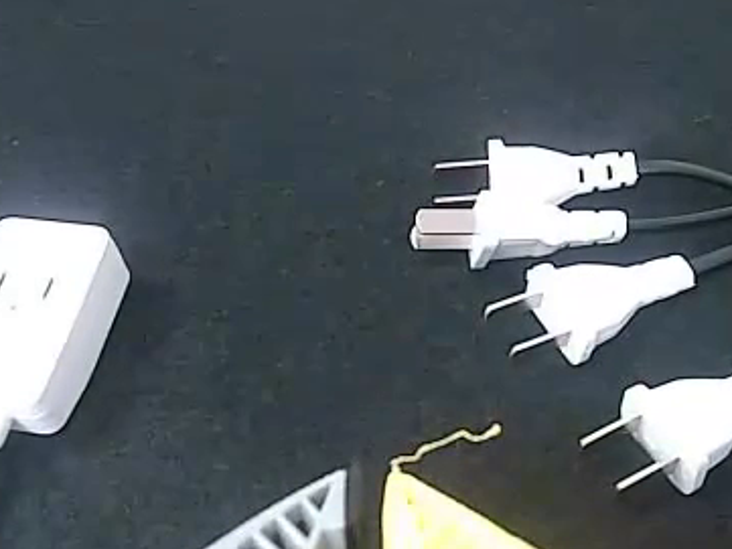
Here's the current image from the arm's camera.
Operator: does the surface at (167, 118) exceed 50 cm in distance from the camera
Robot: no
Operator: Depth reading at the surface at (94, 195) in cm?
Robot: 28.0 cm
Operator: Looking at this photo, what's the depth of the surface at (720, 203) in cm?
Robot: 26.0 cm
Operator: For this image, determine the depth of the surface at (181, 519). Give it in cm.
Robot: 21.0 cm
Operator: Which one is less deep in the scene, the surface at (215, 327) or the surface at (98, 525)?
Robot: the surface at (98, 525)
